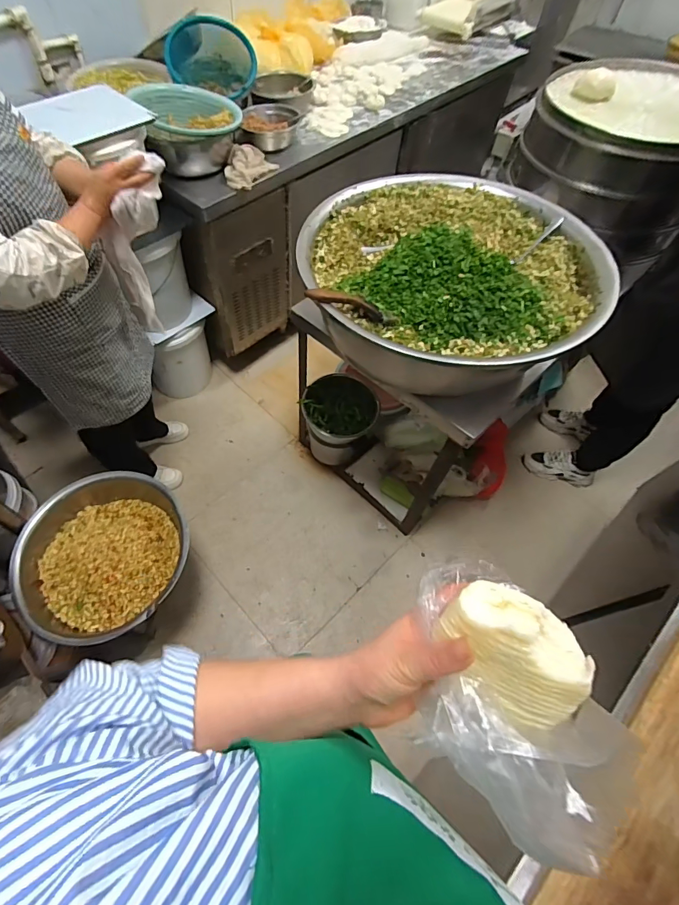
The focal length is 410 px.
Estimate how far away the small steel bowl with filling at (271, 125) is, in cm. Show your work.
Edges: (243, 118), (302, 118)
Real size ≈ 20.1 cm
Size in pixels = 302 − 243 = 59 px
Depth = focal length × real size / size in pixels = 410 × 20.1 / 59 = 139.7 cm
